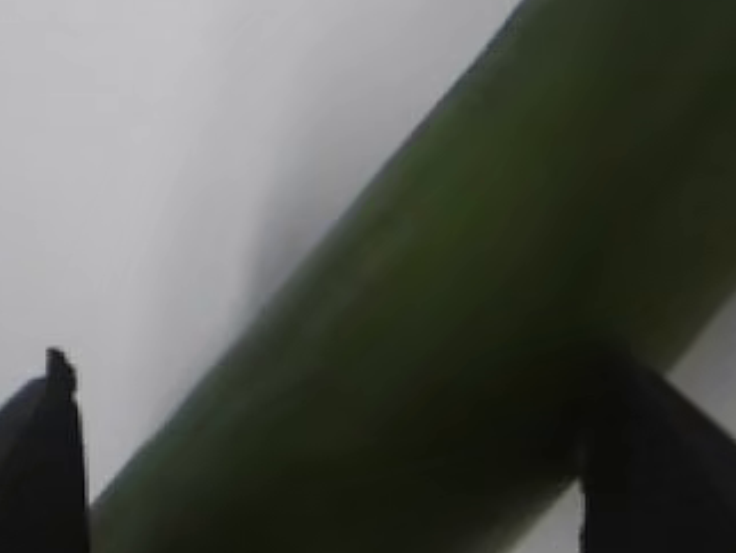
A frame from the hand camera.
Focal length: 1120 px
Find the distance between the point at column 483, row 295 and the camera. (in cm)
12.1 cm

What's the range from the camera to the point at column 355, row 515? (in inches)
4.8 in

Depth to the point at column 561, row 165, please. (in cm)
12.2 cm

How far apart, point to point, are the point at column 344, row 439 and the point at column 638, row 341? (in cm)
3.5 cm

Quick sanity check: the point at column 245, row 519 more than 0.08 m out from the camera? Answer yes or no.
Yes

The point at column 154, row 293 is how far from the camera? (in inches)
7.5 in

